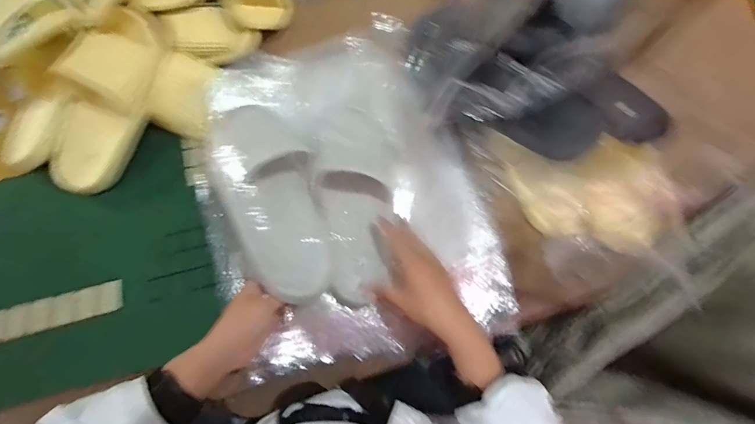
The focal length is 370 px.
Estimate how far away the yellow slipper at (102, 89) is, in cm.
52.7
